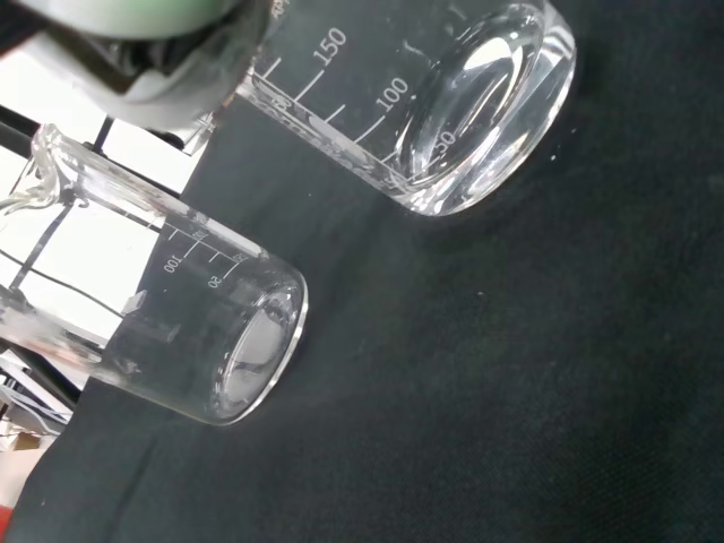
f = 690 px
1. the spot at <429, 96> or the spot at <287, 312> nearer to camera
spot at <429, 96>
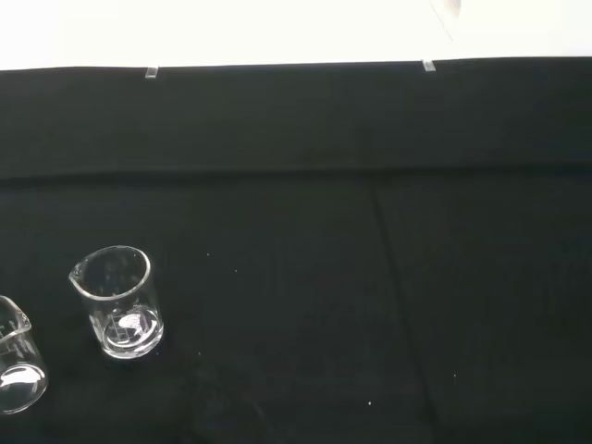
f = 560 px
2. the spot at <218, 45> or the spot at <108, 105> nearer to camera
spot at <108, 105>
